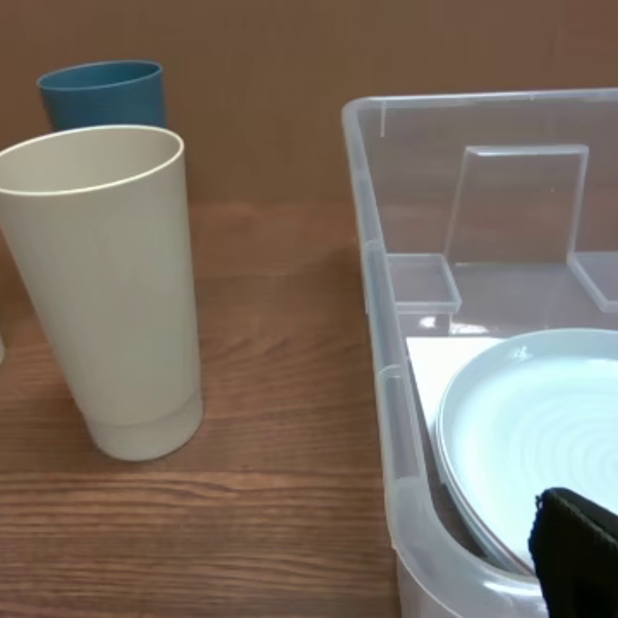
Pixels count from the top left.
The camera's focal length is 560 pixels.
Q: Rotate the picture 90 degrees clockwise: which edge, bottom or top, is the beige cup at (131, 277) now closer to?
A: top
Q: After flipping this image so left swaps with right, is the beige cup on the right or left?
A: right
